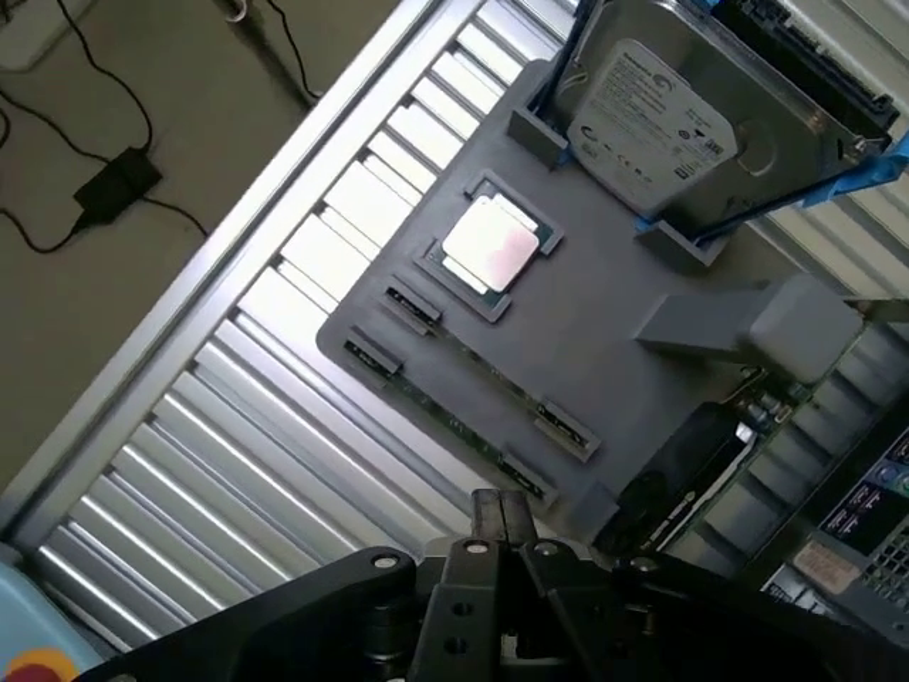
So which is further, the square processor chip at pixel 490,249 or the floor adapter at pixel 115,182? The floor adapter
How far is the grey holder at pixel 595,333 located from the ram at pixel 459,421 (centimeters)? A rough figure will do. Approx. 9 cm
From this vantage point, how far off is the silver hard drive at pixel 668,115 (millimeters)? Approx. 214 mm
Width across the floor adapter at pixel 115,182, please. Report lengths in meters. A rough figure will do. Approx. 0.10 m
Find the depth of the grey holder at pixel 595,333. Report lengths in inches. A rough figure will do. Approx. 13 in
